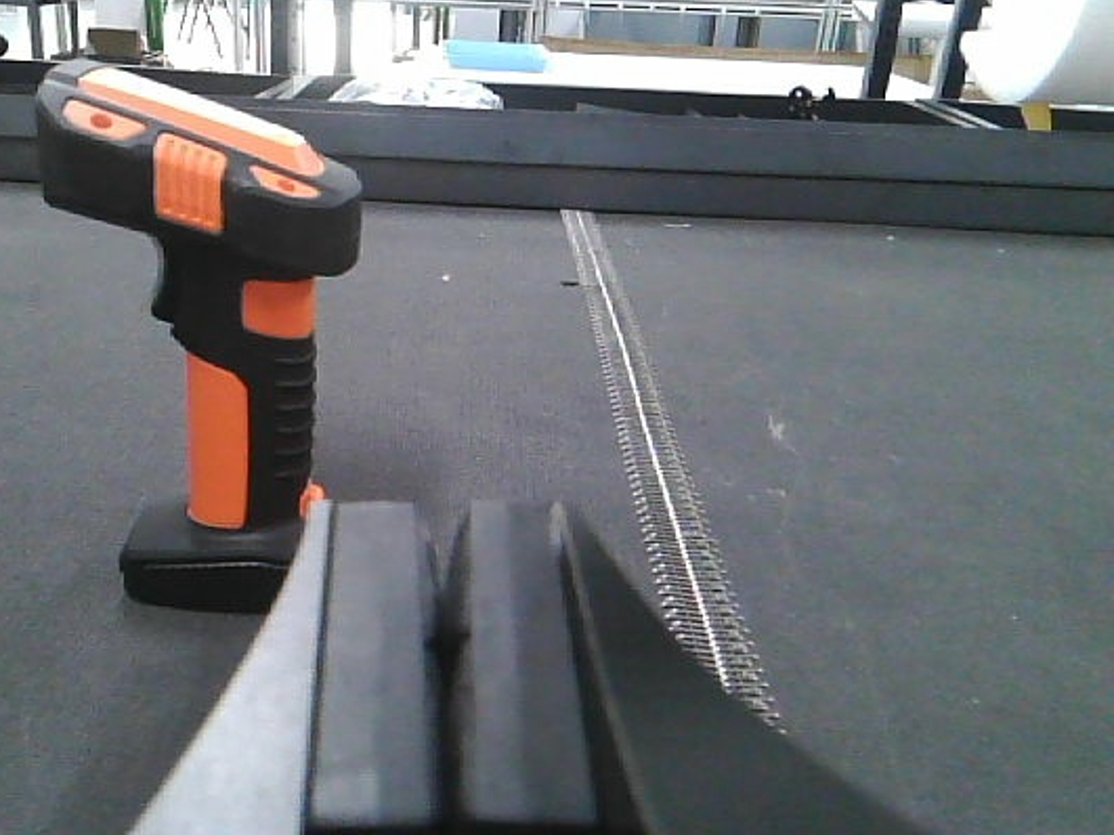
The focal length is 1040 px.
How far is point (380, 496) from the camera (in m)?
0.454
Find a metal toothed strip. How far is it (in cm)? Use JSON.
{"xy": [651, 435], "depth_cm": 51.8}
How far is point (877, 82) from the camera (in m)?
2.006
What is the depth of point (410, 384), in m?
0.565
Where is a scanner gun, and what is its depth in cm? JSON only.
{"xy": [225, 334], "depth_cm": 34.5}
